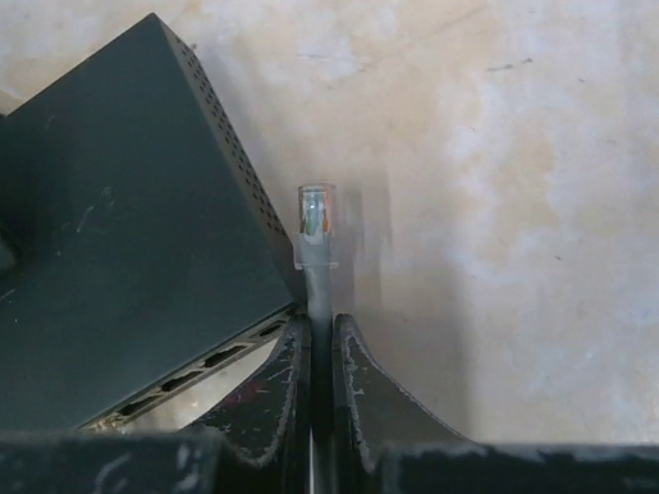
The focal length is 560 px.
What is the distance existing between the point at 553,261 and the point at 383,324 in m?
0.048

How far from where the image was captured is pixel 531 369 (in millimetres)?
139

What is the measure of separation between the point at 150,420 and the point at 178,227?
62 mm

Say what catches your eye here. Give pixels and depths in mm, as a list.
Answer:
- plug (314, 213): 138 mm

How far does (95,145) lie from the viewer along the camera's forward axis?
6.38 inches

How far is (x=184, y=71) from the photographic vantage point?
0.161m

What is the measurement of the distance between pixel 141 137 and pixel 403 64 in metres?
0.080

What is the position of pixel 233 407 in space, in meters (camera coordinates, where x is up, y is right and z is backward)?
(-0.025, -0.015, -0.085)

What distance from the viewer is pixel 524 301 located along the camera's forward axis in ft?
0.469

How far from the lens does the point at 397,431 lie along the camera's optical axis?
75 mm

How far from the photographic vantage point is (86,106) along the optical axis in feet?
0.544

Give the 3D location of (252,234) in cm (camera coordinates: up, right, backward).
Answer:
(0.3, -1.9, -14.2)

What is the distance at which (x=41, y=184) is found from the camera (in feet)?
0.541

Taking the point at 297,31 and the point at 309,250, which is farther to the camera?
the point at 297,31

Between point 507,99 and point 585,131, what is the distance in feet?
0.075

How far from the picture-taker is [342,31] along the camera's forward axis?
0.575ft

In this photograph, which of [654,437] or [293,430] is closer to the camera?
[293,430]

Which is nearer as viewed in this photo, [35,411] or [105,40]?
[35,411]
